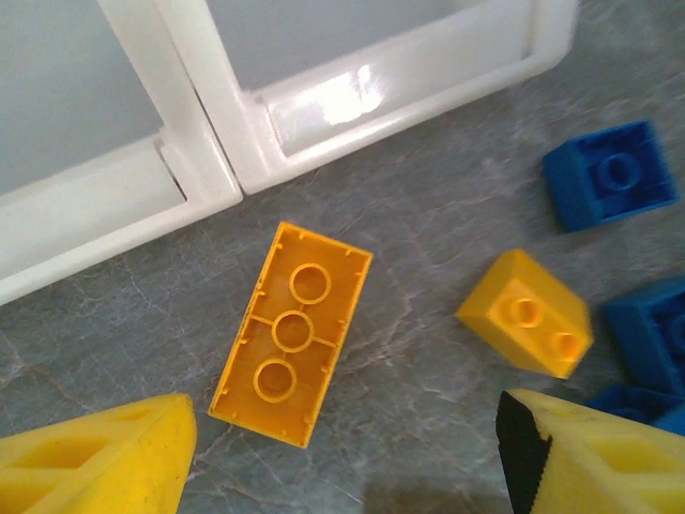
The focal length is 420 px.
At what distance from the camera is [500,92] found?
17.2 centimetres

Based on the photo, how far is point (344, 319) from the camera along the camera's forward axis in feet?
0.44

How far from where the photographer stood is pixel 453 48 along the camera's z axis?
134mm

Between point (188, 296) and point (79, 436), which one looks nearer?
point (79, 436)

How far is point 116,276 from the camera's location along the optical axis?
0.15m

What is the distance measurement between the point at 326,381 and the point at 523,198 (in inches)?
4.18

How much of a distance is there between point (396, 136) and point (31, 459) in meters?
0.15

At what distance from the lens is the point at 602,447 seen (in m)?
0.07

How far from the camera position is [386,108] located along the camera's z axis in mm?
134

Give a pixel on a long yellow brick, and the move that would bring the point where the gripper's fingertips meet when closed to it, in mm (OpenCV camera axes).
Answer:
[290, 335], offset (-16, -10, 41)

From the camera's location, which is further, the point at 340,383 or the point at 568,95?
the point at 568,95

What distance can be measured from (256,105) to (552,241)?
0.12m

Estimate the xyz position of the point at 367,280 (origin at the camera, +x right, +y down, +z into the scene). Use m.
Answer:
(0.011, 0.008, 0.159)

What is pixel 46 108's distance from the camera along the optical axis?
0.16 metres

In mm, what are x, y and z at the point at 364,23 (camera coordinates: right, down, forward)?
(11, -95, 170)

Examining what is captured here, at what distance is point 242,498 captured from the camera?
5.74 inches

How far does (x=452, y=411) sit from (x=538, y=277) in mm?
58

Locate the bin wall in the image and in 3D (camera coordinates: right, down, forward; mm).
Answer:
(375,102), at (12, -49, 133)

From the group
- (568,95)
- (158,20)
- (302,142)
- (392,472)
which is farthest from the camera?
(568,95)
